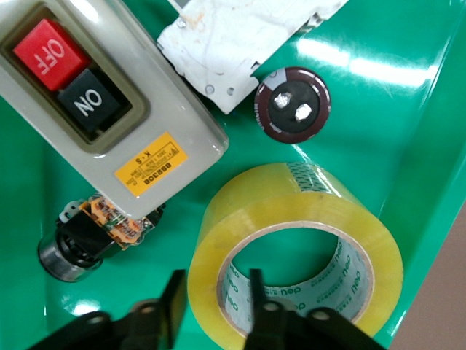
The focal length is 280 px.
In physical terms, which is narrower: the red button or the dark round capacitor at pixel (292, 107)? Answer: the red button
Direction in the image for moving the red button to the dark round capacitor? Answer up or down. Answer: down
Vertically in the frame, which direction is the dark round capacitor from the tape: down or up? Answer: up
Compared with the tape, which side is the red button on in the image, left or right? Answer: left
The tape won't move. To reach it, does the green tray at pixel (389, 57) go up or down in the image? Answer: down
